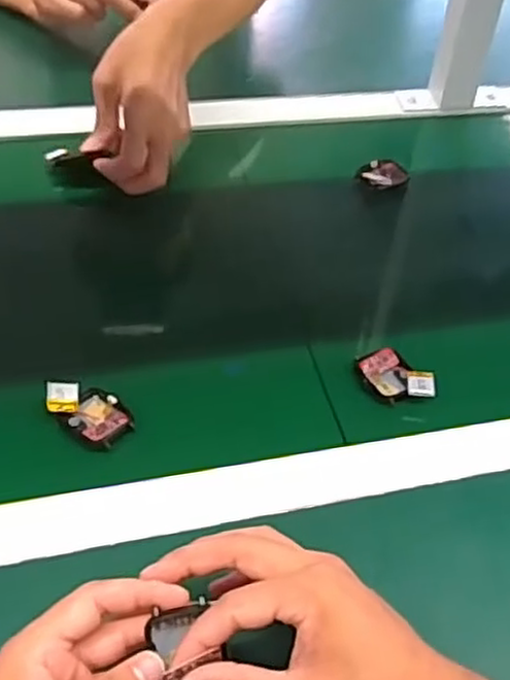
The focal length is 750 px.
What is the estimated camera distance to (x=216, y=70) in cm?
91.8

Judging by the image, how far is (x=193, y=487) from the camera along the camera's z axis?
0.483m

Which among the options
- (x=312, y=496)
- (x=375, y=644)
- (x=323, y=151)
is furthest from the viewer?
(x=323, y=151)

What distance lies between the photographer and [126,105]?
25.32 inches

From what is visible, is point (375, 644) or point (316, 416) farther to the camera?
point (316, 416)

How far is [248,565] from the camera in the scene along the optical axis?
0.354 metres

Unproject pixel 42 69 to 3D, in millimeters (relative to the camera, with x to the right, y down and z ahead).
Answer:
(-221, -281, 857)

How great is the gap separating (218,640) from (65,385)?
9.10 inches

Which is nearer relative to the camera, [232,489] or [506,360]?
[232,489]

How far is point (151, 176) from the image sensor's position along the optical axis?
65.9 cm

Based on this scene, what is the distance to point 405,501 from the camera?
46.7 centimetres

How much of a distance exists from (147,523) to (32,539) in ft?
0.227

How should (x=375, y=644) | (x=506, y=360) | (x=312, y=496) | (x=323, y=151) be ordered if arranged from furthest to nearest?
(x=323, y=151), (x=506, y=360), (x=312, y=496), (x=375, y=644)

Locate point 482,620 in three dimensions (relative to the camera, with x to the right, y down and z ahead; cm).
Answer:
(14.1, 17.4, 43.4)

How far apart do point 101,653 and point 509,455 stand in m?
0.302

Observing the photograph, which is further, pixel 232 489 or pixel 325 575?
pixel 232 489

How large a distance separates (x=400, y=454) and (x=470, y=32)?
460 mm

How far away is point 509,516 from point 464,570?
0.153ft

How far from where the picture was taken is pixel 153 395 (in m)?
0.516

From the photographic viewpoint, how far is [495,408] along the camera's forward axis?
28.40 inches

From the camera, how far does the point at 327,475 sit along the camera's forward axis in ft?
1.584

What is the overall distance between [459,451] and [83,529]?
0.828 ft

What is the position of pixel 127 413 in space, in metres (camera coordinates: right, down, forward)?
(-0.083, 0.051, 0.503)
